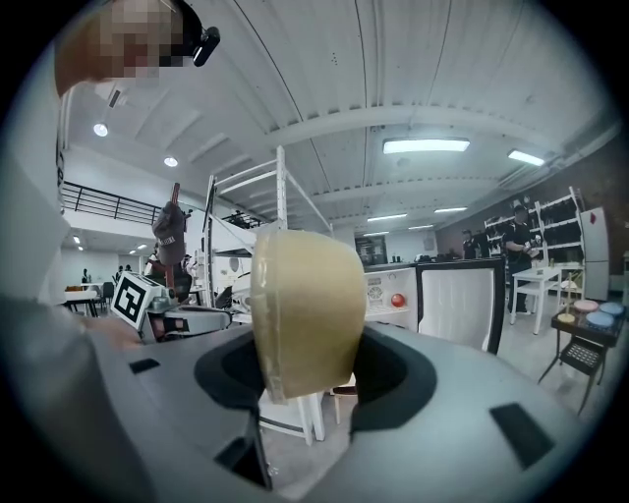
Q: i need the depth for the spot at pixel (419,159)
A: About 2.054 m
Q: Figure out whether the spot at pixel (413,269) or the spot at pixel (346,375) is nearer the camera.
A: The spot at pixel (346,375)
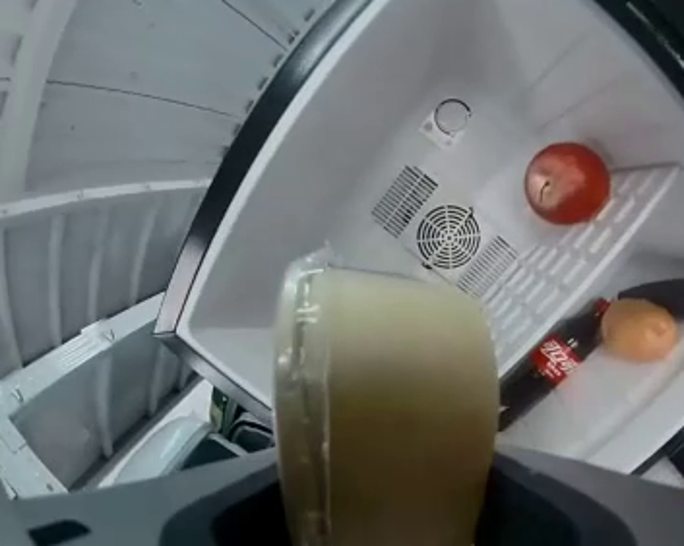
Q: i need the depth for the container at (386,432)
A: About 0.071 m
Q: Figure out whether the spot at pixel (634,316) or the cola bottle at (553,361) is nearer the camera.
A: The spot at pixel (634,316)
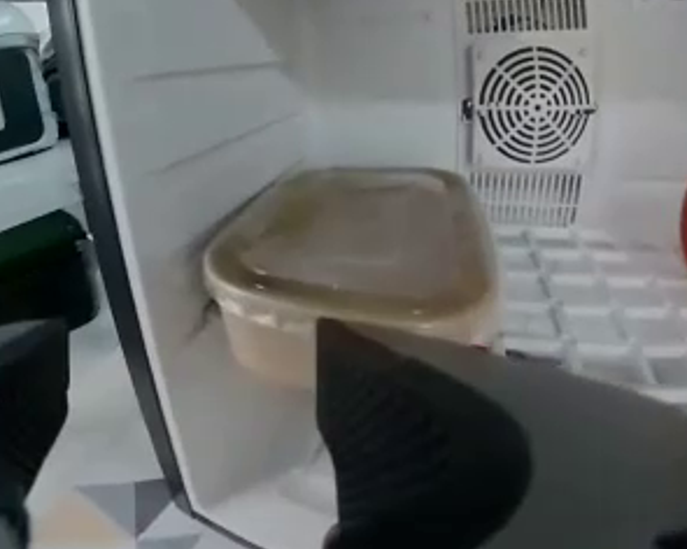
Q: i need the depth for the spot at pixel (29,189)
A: About 0.263 m
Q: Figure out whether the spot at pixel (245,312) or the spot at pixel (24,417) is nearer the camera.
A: The spot at pixel (24,417)
